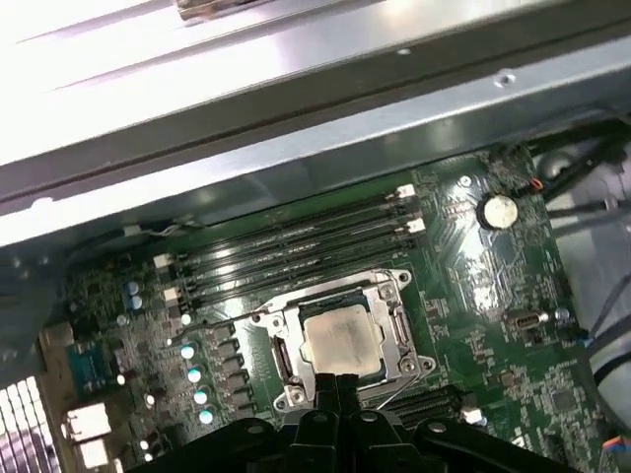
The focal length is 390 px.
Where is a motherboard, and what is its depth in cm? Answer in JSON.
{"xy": [417, 280], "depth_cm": 24.0}
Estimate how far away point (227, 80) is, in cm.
26.9
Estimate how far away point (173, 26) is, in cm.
26.9
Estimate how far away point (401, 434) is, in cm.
10.6
